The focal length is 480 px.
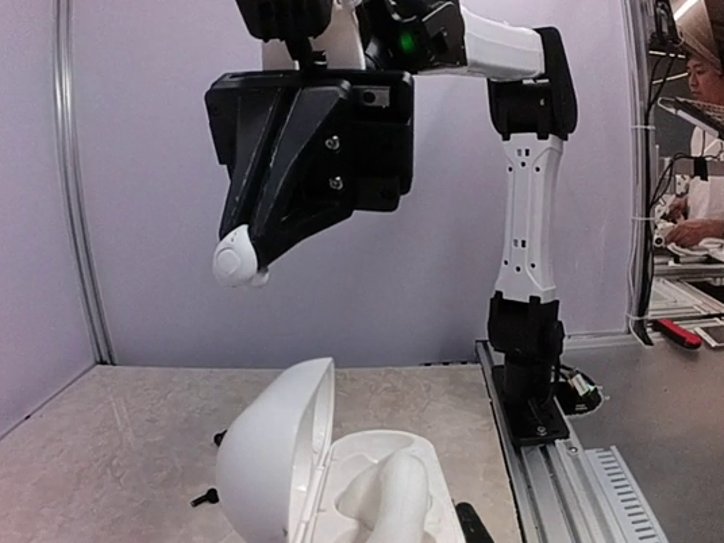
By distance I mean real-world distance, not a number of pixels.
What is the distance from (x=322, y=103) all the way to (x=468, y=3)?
2.059ft

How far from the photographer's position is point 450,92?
71.0 centimetres

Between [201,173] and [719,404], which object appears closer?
[719,404]

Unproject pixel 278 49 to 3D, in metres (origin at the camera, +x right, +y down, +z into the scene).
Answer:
(-0.041, -0.108, 0.212)

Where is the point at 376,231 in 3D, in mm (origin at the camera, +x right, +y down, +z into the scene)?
(23, -65, 776)

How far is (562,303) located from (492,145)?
0.293 m

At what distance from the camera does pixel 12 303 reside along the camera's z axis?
0.649 meters

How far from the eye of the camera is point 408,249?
77.7cm

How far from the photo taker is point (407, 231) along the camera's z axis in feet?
2.527

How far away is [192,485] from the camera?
46.8cm

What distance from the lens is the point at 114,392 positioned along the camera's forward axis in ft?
2.307

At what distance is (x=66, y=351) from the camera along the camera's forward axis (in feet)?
2.561

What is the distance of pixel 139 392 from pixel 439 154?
2.016 ft

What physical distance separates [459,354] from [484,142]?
360 millimetres

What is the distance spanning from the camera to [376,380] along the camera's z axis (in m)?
0.698

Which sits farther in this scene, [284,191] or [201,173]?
[201,173]

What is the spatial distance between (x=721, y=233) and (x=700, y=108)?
0.856m

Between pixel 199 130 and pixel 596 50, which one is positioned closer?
pixel 596 50

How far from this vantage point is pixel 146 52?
29.14 inches

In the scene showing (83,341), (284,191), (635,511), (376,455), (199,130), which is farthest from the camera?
(83,341)

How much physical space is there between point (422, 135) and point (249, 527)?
2.366 feet

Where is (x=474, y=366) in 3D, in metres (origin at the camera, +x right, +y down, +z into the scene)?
(0.173, 0.146, 0.711)

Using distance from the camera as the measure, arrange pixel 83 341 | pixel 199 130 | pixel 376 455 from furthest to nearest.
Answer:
pixel 83 341, pixel 199 130, pixel 376 455
